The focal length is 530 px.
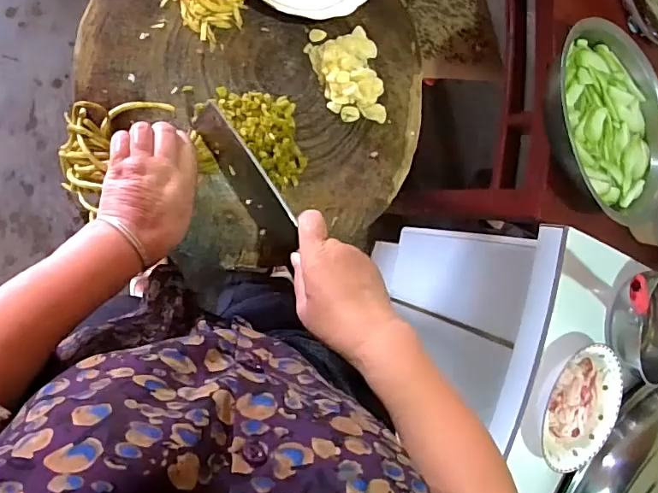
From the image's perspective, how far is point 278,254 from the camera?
53.8 cm

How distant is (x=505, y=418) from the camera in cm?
72.0

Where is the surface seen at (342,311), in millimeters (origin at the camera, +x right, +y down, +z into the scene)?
(11, 49, 408)

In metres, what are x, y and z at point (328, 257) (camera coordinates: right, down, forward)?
(0.000, 0.008, 0.420)

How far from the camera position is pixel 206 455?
0.225 metres

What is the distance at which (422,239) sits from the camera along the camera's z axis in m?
1.178

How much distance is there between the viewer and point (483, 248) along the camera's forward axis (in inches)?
40.75

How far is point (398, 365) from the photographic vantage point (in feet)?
1.306

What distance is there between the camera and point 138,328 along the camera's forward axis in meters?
0.421

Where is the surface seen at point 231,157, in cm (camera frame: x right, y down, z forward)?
(-9.0, -8.6, 50.0)

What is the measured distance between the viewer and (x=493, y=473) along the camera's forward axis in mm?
377

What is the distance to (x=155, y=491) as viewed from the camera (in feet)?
0.633
